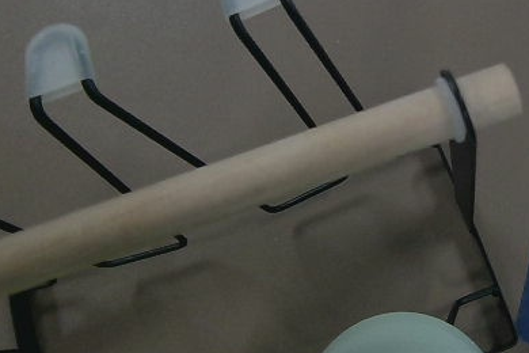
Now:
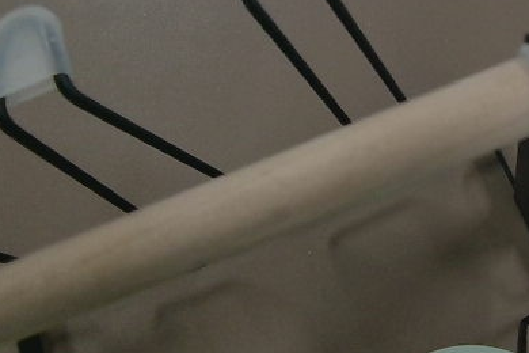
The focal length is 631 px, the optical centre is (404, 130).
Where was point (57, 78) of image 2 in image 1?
[84, 82]
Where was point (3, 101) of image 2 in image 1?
[39, 98]
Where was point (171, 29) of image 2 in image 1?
[160, 37]
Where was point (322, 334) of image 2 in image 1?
[283, 310]
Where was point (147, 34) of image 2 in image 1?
[138, 40]
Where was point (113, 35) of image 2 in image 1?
[106, 40]
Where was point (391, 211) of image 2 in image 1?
[349, 205]
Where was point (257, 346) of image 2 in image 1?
[225, 319]
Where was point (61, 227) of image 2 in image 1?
[53, 209]
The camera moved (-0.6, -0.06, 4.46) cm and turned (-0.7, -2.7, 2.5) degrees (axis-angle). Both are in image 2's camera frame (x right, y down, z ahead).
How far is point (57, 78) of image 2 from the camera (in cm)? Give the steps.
Match in image 1: (84, 82)
Lens distortion: small
Corrected for the turn = (84, 82) rotated by (0.7, 2.7, -2.5) degrees = (118, 88)
Shift in x = 118 − 57 = 61 px
Pixels from centre = 118 − 404 = -286 px
Depth = (focal length × move right − pixels from centre × move ahead) ÷ shift = (631 × (-0.6) − (-286) × 4.46) ÷ 61 = (-378.6 − (-1275.56)) ÷ 61 = 896.96 ÷ 61 = 14.7 cm
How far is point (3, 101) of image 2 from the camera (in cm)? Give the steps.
Match in image 1: (39, 98)
Lens distortion: small
Corrected for the turn = (39, 98) rotated by (0.7, 2.7, -2.5) degrees = (76, 106)
Shift in x = 76 − 3 = 73 px
Pixels from centre = 76 − 404 = -328 px
Depth = (focal length × move right − pixels from centre × move ahead) ÷ shift = (631 × (-0.6) − (-328) × 4.46) ÷ 73 = (-378.6 − (-1462.88)) ÷ 73 = 1084.28 ÷ 73 = 14.9 cm
